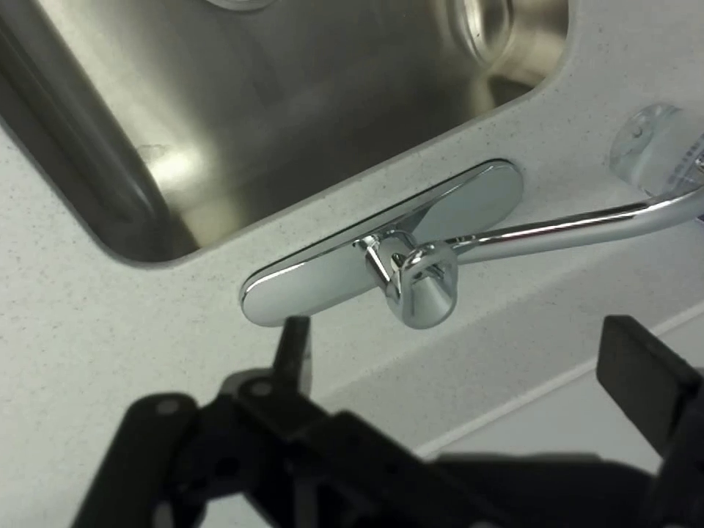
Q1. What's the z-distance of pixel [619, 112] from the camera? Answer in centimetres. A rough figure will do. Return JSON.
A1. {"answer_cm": 46}

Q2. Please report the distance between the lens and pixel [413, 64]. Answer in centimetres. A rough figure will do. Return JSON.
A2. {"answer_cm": 52}

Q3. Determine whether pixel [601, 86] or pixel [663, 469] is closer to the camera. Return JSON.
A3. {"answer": "pixel [663, 469]"}

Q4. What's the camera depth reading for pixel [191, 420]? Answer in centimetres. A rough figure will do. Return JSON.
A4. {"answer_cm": 11}

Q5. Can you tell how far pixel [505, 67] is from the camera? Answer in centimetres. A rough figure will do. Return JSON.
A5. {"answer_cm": 50}

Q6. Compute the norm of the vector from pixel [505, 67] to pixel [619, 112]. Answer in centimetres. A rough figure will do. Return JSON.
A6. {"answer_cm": 11}

